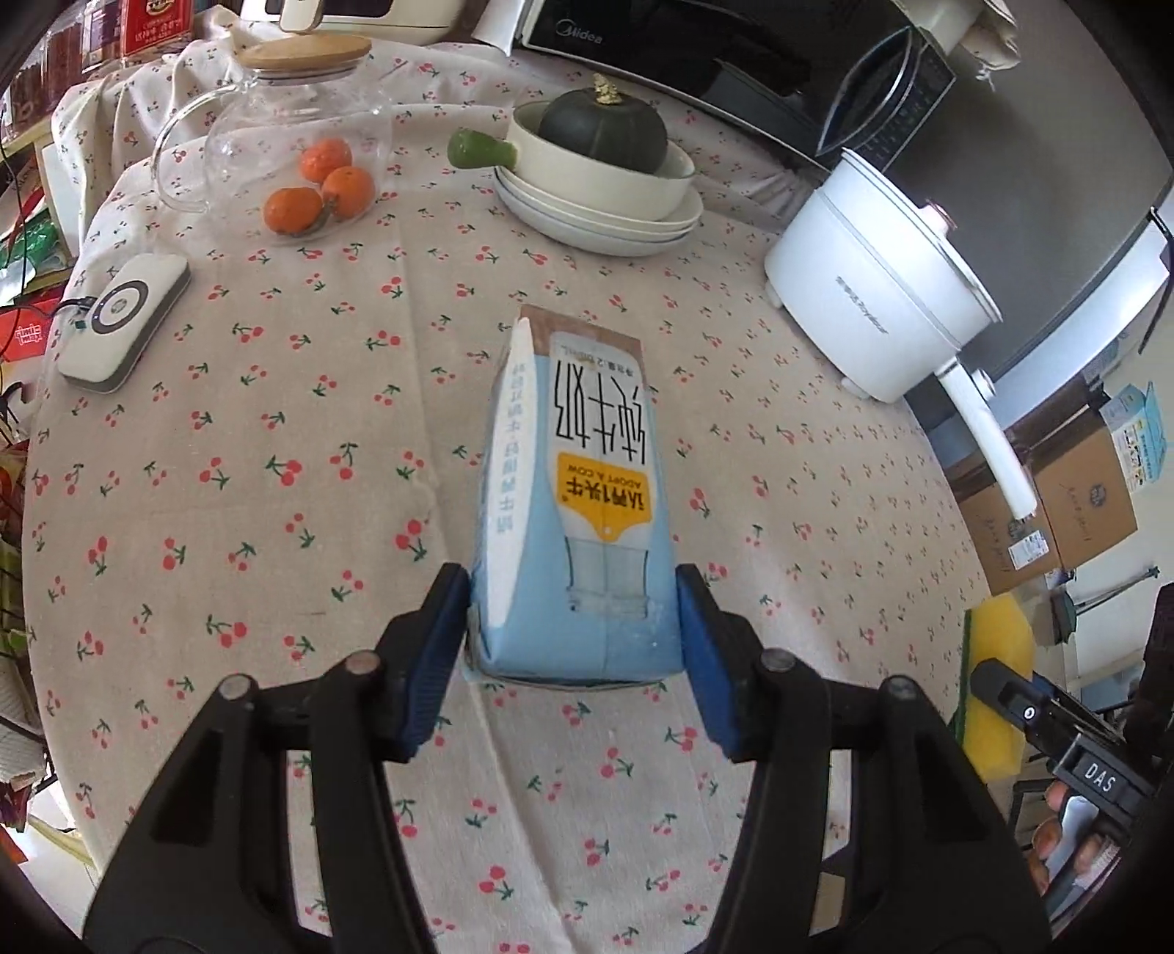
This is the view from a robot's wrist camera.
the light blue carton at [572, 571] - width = 4.8 centimeters.
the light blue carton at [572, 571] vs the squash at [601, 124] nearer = The light blue carton.
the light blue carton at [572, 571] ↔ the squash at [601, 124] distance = 30.3 centimeters.
